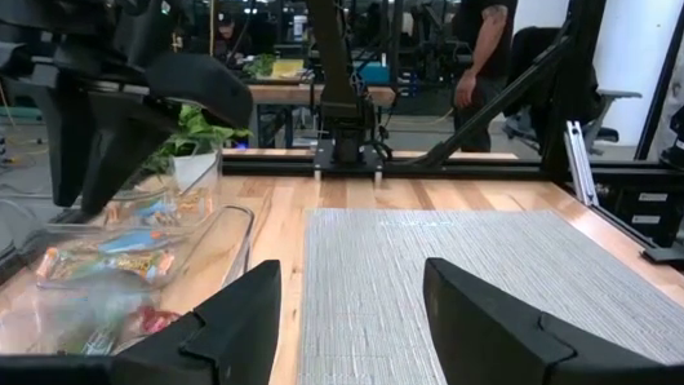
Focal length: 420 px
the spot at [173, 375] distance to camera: 44 mm
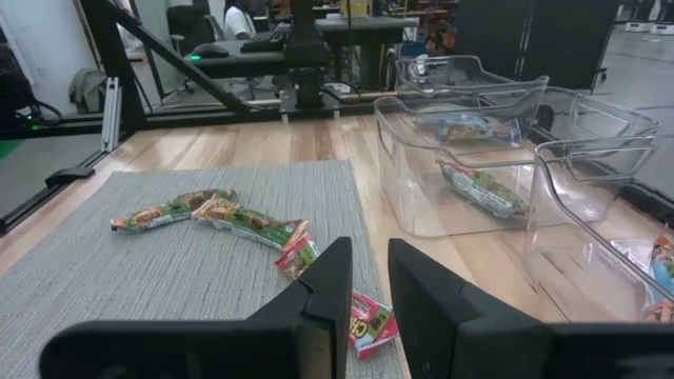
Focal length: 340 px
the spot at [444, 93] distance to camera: 583 mm
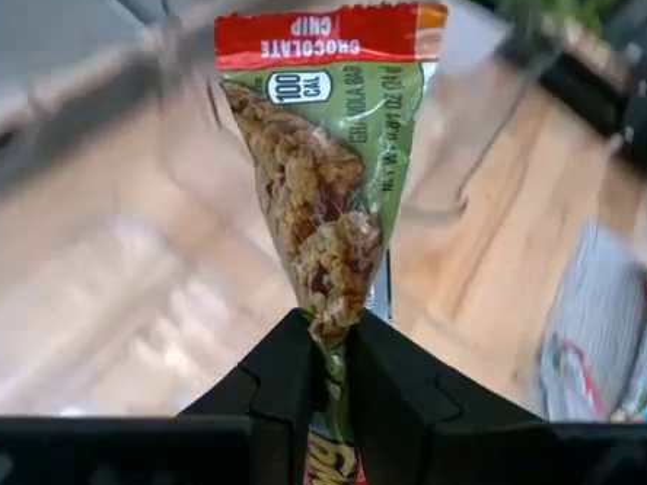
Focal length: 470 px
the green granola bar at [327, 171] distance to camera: 92 mm
